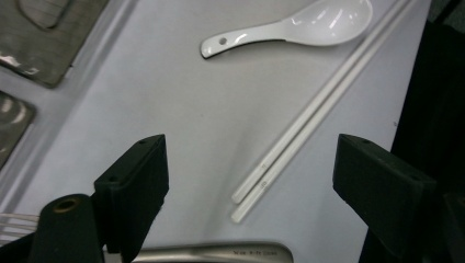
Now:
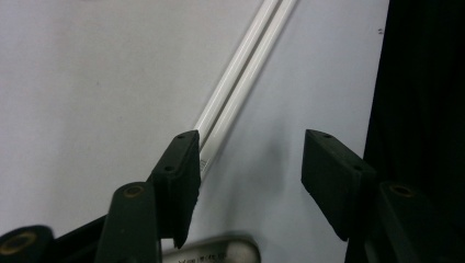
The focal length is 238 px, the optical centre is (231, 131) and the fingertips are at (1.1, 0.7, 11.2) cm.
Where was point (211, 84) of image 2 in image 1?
[277, 133]
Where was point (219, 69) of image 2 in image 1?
[285, 124]
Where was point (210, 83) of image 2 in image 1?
[276, 132]
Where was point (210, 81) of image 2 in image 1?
[277, 131]
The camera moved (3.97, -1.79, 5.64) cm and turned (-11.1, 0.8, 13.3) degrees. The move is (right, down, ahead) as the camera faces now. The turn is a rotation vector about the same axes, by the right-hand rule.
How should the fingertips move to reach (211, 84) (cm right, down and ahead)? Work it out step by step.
Match in image 1: (277, 133)
Lens distortion: small
Without the rotation = (277, 133) rotated by (11.1, -0.8, -13.3) degrees = (268, 76)
Shift in x = 268 - 211 = 57 px
Pixels from centre = 268 - 231 = 37 px
Depth = (focal length * move right - pixels from centre * move ahead) / shift = (238 * 3.97 - 37 * 5.64) / 57 = (944.86 - 208.68) / 57 = 736.18 / 57 = 12.9 cm
Right of the camera = (x - centre x) * depth / focal length = (211 - 231) * 12.9 / 238 = -1.1 cm
Down from the camera = (y - centre y) * depth / focal length = (84 - 131) * 12.9 / 238 = -2.5 cm
Offset = (right, down, depth) - fingertips = (-1.1, -2.5, 12.9) - (1.1, 0.7, 11.2) = (-2.2, -3.2, 1.7) cm
If I closed now, would that point be between the fingertips? no
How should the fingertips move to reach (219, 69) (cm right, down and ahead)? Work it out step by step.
Match in image 1: (285, 124)
Lens distortion: small
Without the rotation = (285, 124) rotated by (11.1, -0.8, -13.3) degrees = (275, 65)
Shift in x = 275 - 219 = 56 px
Pixels from centre = 275 - 231 = 44 px
Depth = (focal length * move right - pixels from centre * move ahead) / shift = (238 * 3.97 - 44 * 5.64) / 56 = (944.86 - 248.16) / 56 = 696.7 / 56 = 12.4 cm
Right of the camera = (x - centre x) * depth / focal length = (219 - 231) * 12.4 / 238 = -0.6 cm
Down from the camera = (y - centre y) * depth / focal length = (69 - 131) * 12.4 / 238 = -3.2 cm
Offset = (right, down, depth) - fingertips = (-0.6, -3.2, 12.4) - (1.1, 0.7, 11.2) = (-1.7, -3.9, 1.2) cm
If I closed now, would that point be between the fingertips? no
